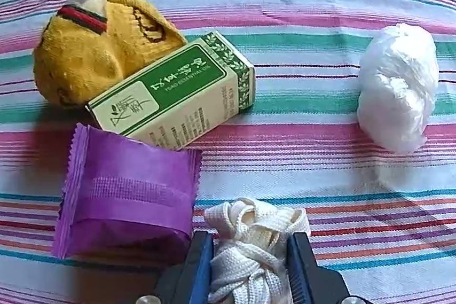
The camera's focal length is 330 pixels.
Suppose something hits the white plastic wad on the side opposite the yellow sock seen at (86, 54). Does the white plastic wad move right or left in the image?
Left.
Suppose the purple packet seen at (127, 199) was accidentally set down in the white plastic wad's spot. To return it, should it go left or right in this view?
Left.
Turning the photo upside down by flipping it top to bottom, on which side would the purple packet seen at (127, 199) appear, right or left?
Left.
